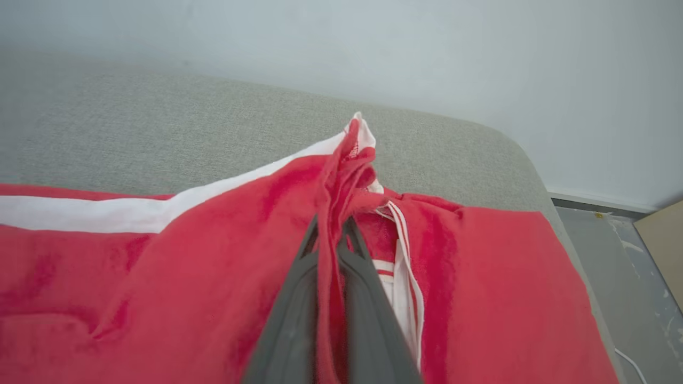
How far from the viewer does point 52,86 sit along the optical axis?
0.246 meters

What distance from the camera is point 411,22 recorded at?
380mm

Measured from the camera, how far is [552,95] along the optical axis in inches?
17.91

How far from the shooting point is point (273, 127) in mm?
257

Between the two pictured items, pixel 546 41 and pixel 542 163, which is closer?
pixel 546 41

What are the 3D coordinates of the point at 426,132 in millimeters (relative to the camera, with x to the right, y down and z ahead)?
(99, -92, 303)

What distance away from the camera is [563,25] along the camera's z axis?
0.365m

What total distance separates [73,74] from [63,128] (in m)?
0.095

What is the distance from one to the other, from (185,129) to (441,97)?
427 millimetres

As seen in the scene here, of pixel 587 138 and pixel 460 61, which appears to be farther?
pixel 587 138

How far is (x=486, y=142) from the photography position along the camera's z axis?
1.056 feet

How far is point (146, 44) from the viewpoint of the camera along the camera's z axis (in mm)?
423

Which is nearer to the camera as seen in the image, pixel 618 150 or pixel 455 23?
pixel 455 23

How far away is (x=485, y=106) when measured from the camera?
0.484 metres

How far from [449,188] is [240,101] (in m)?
0.234

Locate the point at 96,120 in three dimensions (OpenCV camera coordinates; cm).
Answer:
(-22.2, -8.3, 22.8)

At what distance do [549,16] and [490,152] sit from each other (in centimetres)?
25.1
